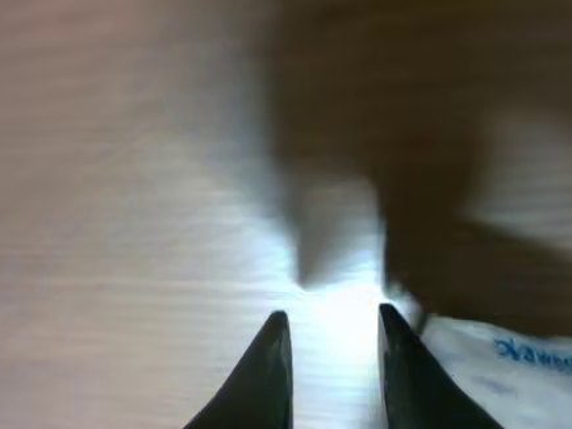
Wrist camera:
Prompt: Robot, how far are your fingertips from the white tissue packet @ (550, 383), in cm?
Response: 6 centimetres

